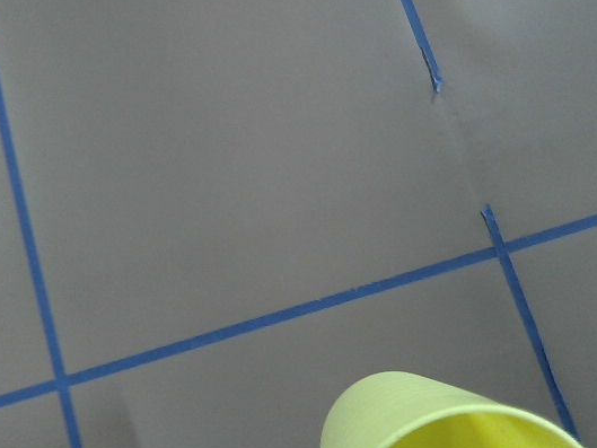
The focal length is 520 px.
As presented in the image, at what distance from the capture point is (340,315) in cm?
45.3

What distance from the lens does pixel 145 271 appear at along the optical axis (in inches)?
18.26

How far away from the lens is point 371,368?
447mm

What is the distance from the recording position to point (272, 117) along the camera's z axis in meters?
0.489

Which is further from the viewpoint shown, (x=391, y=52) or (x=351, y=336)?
(x=391, y=52)

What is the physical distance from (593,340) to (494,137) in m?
0.195

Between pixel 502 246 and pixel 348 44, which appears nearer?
pixel 502 246

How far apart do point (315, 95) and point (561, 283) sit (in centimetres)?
27.5

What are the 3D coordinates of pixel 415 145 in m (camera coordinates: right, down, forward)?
(0.107, -0.072, 0.481)

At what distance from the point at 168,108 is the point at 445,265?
0.952 feet

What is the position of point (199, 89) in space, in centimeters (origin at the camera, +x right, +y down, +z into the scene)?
(-9.4, -12.6, 49.5)

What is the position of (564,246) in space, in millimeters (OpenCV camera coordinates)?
(233, 20, 461)

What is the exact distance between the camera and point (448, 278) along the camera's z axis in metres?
0.458

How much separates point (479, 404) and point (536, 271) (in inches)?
13.26

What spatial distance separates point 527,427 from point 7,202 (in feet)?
1.522

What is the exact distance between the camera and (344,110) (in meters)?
0.489

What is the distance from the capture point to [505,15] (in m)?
0.503

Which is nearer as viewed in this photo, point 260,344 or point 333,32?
point 260,344

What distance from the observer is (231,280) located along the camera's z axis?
18.14 inches

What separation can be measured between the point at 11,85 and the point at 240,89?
0.720ft

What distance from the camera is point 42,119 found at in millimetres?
492
